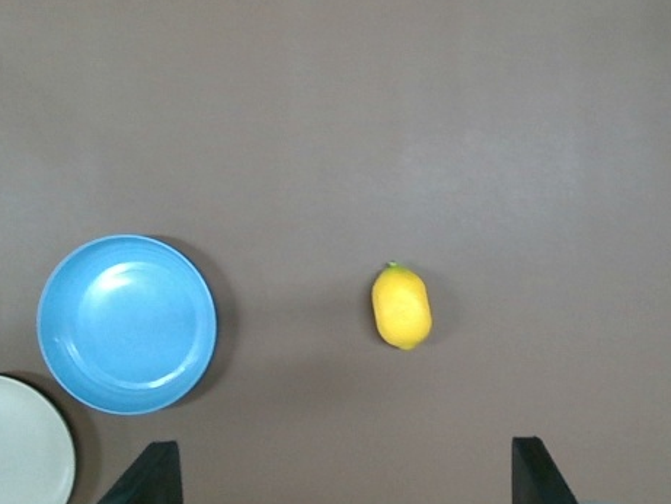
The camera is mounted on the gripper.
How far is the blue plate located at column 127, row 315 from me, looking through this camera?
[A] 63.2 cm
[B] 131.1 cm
A
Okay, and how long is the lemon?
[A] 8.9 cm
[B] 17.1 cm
A
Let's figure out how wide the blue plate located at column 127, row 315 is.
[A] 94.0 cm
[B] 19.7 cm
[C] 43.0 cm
B
